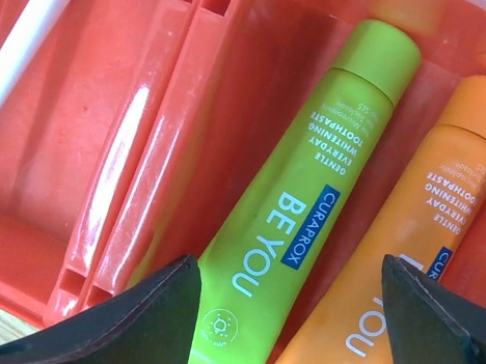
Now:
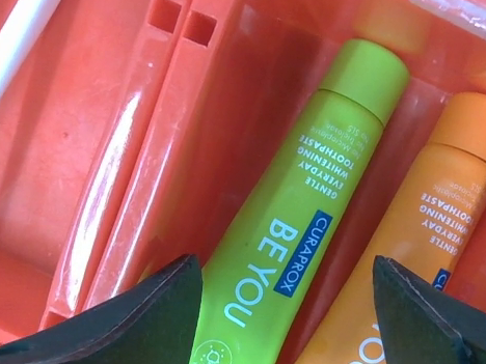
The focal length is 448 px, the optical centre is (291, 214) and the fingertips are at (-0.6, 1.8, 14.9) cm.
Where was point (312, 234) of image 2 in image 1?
[319, 209]
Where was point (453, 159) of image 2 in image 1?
[460, 139]
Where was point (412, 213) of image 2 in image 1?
[418, 191]
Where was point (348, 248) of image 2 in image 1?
[354, 224]
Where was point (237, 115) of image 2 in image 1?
[249, 92]
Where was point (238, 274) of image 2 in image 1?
[246, 245]
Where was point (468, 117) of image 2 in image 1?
[478, 99]
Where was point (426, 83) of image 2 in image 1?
[437, 66]
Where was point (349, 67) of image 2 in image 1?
[362, 46]
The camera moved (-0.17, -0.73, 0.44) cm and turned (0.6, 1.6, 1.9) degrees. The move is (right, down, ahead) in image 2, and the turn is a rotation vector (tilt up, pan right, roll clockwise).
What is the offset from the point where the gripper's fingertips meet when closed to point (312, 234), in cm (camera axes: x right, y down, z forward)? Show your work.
Match in image 1: (319, 209)
Lens distortion: small
Corrected for the turn = (319, 209) rotated by (-0.6, -1.6, -1.9) degrees = (306, 213)
Shift in y = 213 − 234 = -21 px
Pixels from centre = 213 − 214 = -1 px
Depth = (focal length × move down − pixels from centre × move ahead) ÷ shift = (448 × (-0.73) − (-1) × 0.44) ÷ (-21) = (-327.04 − (-0.44)) ÷ (-21) = -326.6 ÷ (-21) = 15.6 cm
Right of the camera = (x − centre x) × depth ÷ focal length = (312 − 291) × 15.6 ÷ 448 = 0.7 cm
Down from the camera = (y − centre y) × depth ÷ focal length = (234 − 214) × 15.6 ÷ 448 = 0.7 cm
Offset = (right, down, depth) − fingertips = (0.7, 0.7, 15.6) − (-0.6, 1.8, 14.9) = (1.3, -1.1, 0.7) cm
Between the fingers? maybe
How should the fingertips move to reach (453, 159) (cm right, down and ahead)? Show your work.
Match in image 1: (460, 139)
Lens distortion: small
Corrected for the turn = (460, 139) rotated by (-0.6, -1.6, -1.9) degrees = (443, 139)
Shift in y = 139 − 159 = -20 px
Pixels from centre = 139 − 214 = -75 px
Depth = (focal length × move down − pixels from centre × move ahead) ÷ shift = (448 × (-0.73) − (-75) × 0.44) ÷ (-20) = (-327.04 − (-33)) ÷ (-20) = -294.04 ÷ (-20) = 14.7 cm
Right of the camera = (x − centre x) × depth ÷ focal length = (453 − 291) × 14.7 ÷ 448 = 5.3 cm
Down from the camera = (y − centre y) × depth ÷ focal length = (159 − 214) × 14.7 ÷ 448 = -1.8 cm
Offset = (right, down, depth) − fingertips = (5.3, -1.8, 14.7) − (-0.6, 1.8, 14.9) = (5.9, -3.6, -0.2) cm
Between the fingers? no
